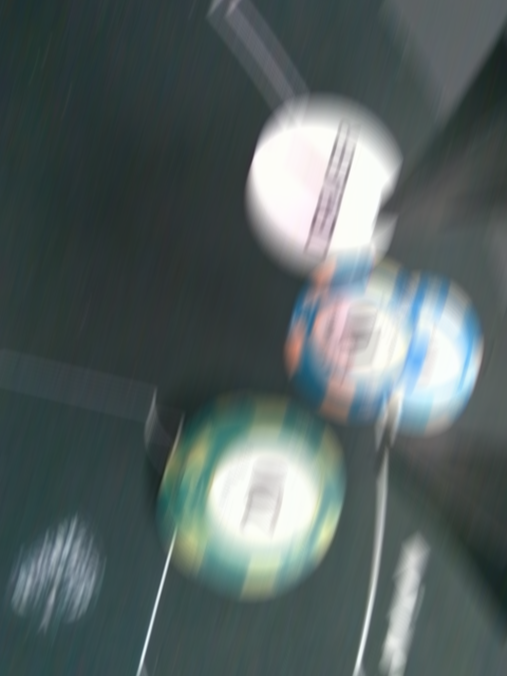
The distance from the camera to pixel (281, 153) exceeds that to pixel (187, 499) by 2.6 centimeters.
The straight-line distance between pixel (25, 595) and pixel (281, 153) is 13.0 centimeters.
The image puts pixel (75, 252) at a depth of 10.4 centimeters.
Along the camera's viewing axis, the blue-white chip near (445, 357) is 12.3 centimeters out.
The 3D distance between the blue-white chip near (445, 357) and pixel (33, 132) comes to 12.9 centimeters.
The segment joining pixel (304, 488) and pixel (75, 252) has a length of 8.1 centimeters.
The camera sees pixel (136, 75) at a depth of 11.3 centimeters.
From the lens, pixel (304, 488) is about 9.8 centimeters away.
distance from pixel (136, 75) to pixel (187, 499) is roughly 11.2 centimeters
